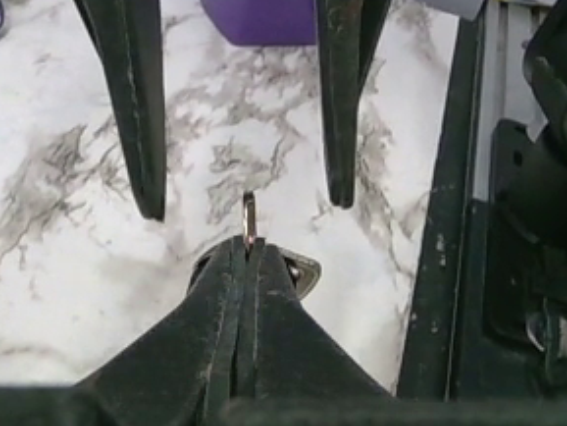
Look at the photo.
pixel (165, 391) camera range:
0.081 m
3D distance between pixel (165, 391) and pixel (206, 36):
0.484 m
camera range to pixel (499, 71):
0.604 m
